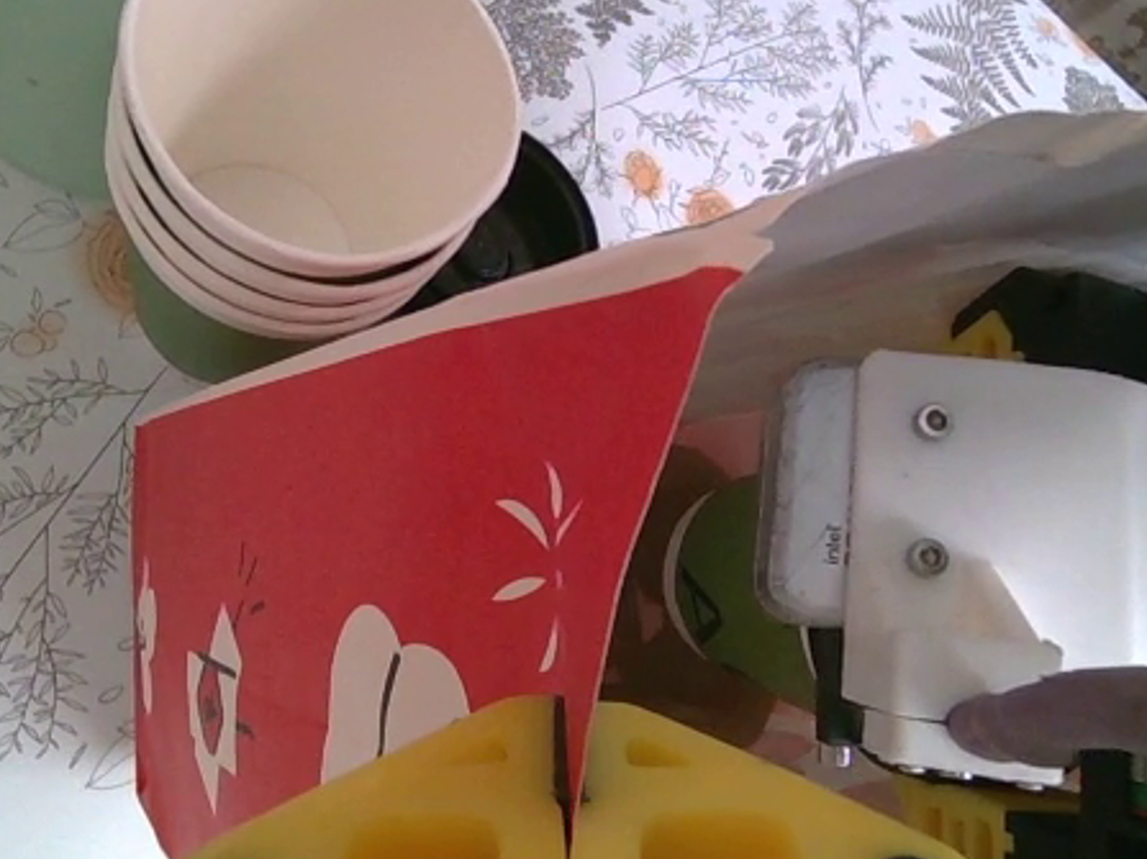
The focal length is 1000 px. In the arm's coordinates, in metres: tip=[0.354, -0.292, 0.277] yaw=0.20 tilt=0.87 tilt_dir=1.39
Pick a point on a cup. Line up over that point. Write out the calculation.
Cup: pixel (319, 83)
Going straight down, the gripper lands at: (230, 743)
Error right in the image ≈ -0.006 m, ignoring height (the point only appears right of the landing spot because of the viewpoint)
Error up in the image ≈ 0.173 m
Image right, in the arm's axes = (cos(yaw), sin(yaw)) = (cos(0.20), sin(0.20)) = (0.980, 0.199)
Image up, in the arm's axes = (-sin(yaw), cos(yaw)) = (-0.199, 0.980)
Move = error right × image right + error up × image up = -0.006 × (0.980, 0.199) + 0.173 × (-0.199, 0.980) = (-0.040, 0.168) m
New position = tip + move = (0.354, -0.292) + (-0.040, 0.168) = (0.314, -0.124) m
Distance to move = √((-0.040)² + 0.168²) = 0.173 m
Lined up before the move (within 0.02 m)? 0.173 ≥ 0.02, so no
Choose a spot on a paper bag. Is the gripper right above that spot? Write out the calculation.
Paper bag: pixel (388, 524)
Going straight down, the gripper lands at: (230, 743)
Error right in the image ≈ -0.010 m, ignoring height (the point only appears right of the landing spot because of the viewpoint)
Error up in the image ≈ 0.027 m
Image right, in the arm's axes = (cos(yaw), sin(yaw)) = (cos(0.20), sin(0.20)) = (0.980, 0.199)
Image up, in the arm's axes = (-sin(yaw), cos(yaw)) = (-0.199, 0.980)
Move = error right × image right + error up × image up = -0.010 × (0.980, 0.199) + 0.027 × (-0.199, 0.980) = (-0.015, 0.024) m
New position = tip + move = (0.354, -0.292) + (-0.015, 0.024) = (0.339, -0.268) m
Distance to move = √((-0.015)² + 0.024²) = 0.028 m
Lined up (within 0.02 m)? 0.028 ≥ 0.02, so no
